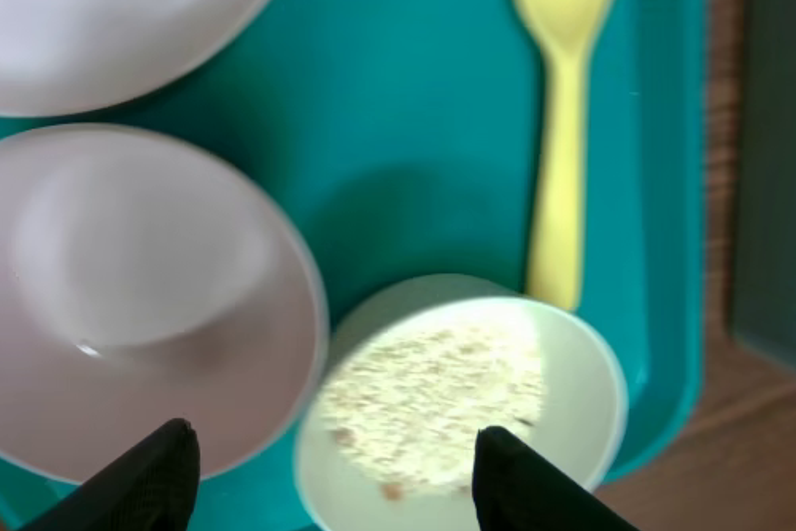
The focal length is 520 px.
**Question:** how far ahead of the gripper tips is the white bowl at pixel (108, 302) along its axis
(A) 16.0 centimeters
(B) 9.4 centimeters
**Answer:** B

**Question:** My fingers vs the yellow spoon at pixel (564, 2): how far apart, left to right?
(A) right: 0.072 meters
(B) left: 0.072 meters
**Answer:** A

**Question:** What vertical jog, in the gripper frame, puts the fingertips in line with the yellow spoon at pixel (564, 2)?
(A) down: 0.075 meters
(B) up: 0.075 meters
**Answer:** B

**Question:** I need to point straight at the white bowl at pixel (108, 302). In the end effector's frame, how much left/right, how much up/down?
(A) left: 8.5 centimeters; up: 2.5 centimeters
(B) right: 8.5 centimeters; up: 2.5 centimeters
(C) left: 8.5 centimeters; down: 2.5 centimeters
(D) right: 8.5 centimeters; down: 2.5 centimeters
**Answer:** C

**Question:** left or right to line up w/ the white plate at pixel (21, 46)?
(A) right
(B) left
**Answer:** B

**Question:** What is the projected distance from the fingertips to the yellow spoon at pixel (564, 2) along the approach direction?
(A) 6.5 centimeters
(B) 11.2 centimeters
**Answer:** B

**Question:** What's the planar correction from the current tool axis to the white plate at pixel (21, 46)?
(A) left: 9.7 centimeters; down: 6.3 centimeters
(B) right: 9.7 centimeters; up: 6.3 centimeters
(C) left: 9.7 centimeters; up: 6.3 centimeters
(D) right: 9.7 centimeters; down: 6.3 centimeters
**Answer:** C

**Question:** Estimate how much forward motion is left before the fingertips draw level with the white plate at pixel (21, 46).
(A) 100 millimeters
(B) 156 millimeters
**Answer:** A

